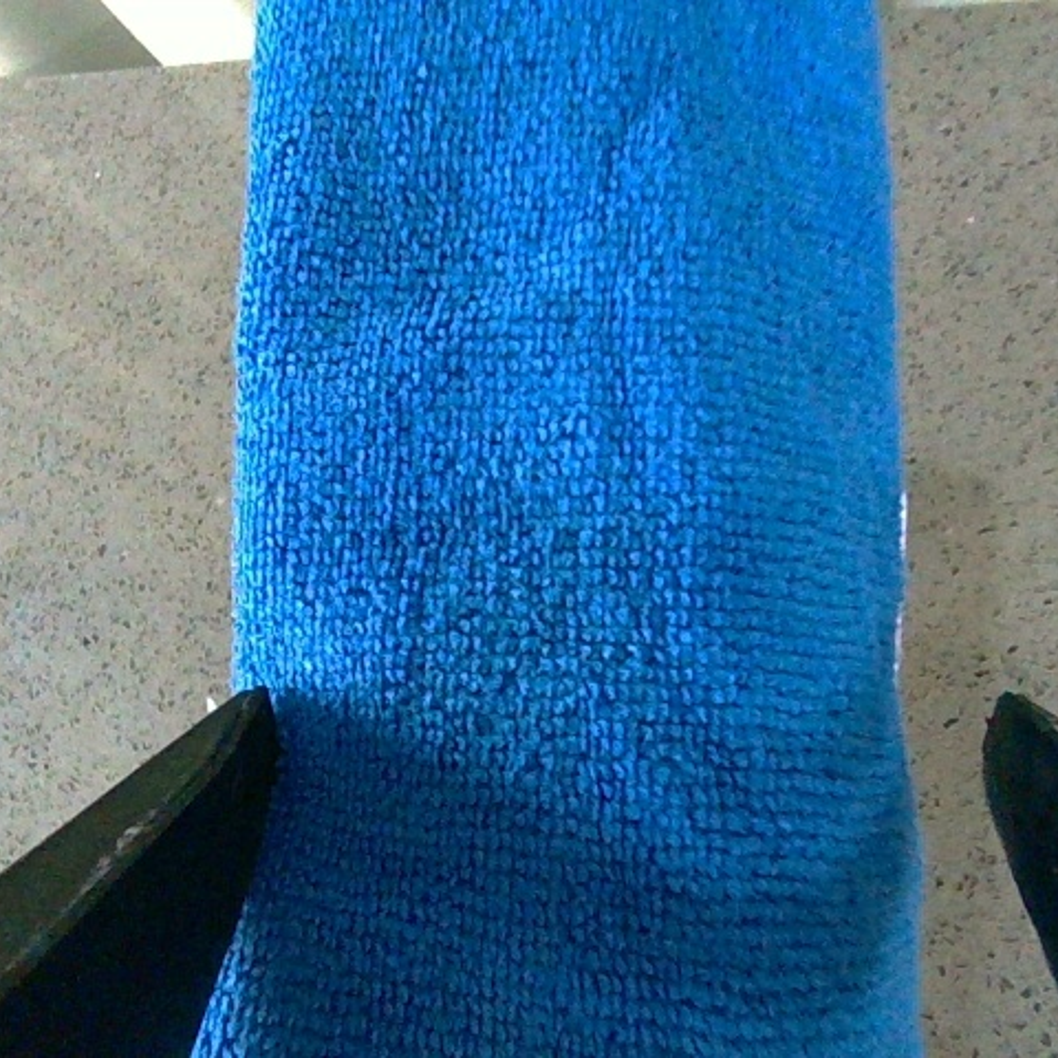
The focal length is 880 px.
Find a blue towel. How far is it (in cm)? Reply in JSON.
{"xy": [563, 549], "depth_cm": 9.2}
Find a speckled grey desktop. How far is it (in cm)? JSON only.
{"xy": [34, 441], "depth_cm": 32.6}
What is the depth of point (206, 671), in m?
0.279
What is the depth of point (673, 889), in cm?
8.4
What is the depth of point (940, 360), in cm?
24.5
